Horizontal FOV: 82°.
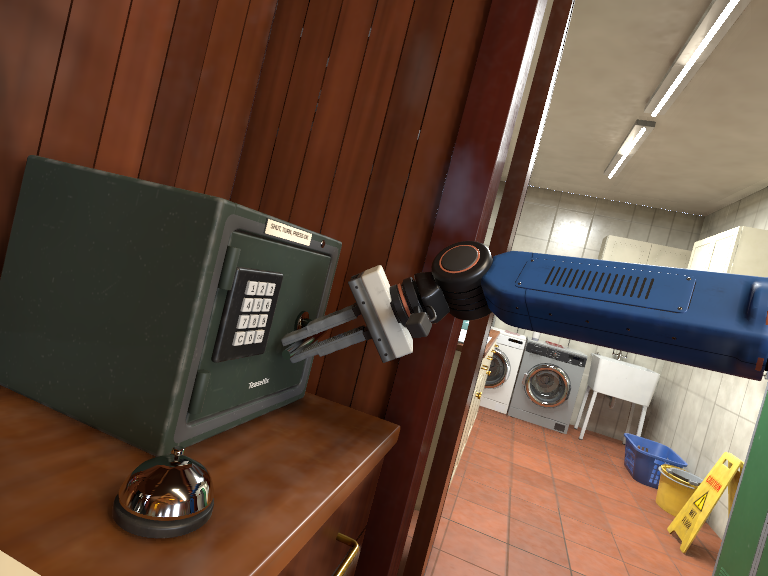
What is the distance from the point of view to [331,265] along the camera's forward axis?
2.598 feet

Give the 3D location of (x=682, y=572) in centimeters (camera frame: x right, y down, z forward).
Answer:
(160.0, 152.5, 237.3)

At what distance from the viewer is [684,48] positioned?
6.982ft

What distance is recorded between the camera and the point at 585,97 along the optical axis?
2.90 m

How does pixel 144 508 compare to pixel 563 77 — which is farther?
pixel 563 77

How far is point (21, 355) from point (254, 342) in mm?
287

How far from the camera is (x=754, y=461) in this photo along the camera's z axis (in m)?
2.11

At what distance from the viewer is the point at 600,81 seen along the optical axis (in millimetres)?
2670

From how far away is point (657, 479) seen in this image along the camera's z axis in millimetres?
3855

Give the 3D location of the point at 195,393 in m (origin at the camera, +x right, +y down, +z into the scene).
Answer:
(-0.218, 0.122, 0.513)

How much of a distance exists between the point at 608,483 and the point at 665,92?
2802mm

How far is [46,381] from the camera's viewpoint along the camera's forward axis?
0.55 meters

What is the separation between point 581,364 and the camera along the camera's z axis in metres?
4.51

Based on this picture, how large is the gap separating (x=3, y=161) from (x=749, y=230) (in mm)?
3963

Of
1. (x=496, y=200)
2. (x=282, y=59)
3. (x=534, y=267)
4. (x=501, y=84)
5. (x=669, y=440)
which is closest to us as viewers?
(x=534, y=267)

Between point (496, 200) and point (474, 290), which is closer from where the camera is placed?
point (474, 290)

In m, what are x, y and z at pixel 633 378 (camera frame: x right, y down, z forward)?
(2.470, 0.896, 4.384)

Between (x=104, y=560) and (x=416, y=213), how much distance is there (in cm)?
69.4

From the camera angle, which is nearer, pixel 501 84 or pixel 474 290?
pixel 474 290

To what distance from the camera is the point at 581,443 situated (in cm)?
439.8

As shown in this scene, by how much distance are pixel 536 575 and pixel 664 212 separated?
431.7cm

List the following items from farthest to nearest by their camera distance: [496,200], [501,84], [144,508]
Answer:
[496,200]
[501,84]
[144,508]

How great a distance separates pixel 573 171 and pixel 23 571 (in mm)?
4817
